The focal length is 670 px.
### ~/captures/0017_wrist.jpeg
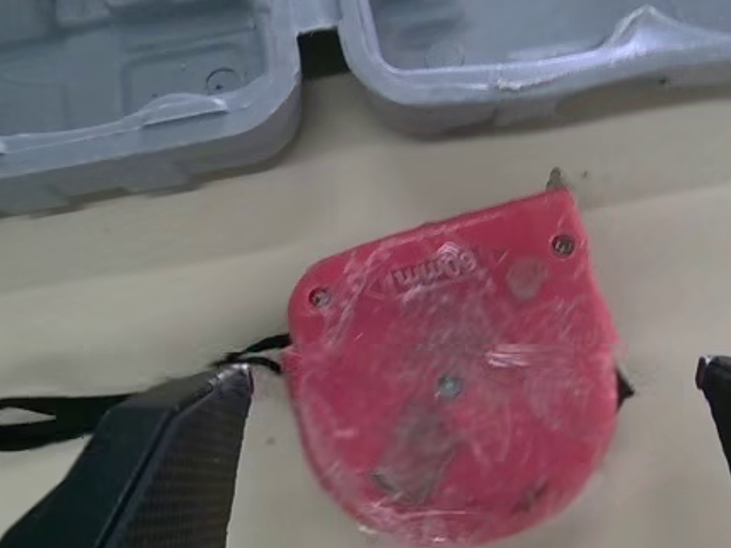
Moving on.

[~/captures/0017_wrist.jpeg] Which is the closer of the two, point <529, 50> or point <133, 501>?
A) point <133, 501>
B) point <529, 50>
A

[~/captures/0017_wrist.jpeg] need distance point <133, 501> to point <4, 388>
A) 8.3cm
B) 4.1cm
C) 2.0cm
A

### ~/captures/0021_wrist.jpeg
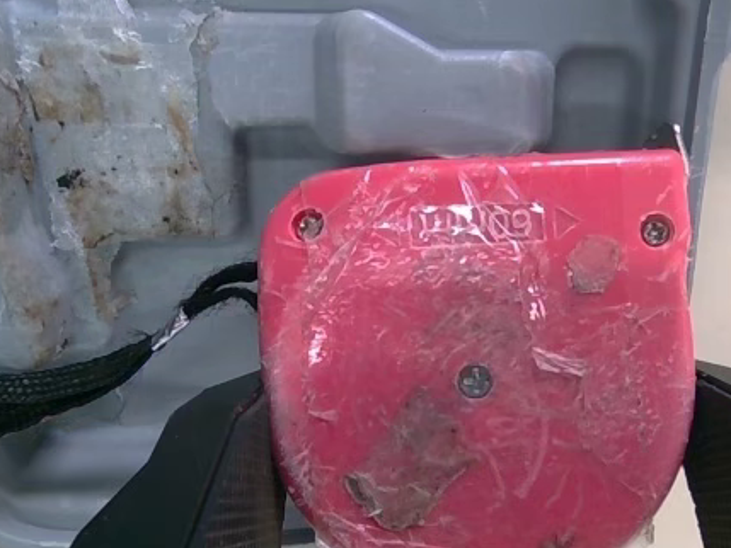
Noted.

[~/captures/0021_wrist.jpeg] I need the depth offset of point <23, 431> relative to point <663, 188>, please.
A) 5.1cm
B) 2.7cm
B

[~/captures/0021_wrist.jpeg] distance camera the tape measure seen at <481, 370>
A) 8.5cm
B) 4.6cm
A

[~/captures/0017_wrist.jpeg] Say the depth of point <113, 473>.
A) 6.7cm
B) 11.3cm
A

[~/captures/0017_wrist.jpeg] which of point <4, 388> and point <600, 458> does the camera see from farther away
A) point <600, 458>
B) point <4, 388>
B

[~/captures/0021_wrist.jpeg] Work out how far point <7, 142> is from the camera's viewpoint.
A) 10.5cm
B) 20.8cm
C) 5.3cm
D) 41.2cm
A

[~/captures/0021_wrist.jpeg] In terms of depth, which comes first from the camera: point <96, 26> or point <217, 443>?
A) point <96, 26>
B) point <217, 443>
B

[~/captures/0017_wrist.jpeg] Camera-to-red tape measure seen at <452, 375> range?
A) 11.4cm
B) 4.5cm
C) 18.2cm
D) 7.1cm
A

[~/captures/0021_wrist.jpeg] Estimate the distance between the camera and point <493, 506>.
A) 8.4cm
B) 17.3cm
A

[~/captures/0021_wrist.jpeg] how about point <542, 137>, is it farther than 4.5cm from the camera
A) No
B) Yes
B

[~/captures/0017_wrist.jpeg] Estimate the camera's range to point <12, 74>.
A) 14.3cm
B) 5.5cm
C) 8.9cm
A

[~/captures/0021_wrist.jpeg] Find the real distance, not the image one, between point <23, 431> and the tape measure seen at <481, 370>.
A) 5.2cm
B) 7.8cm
B

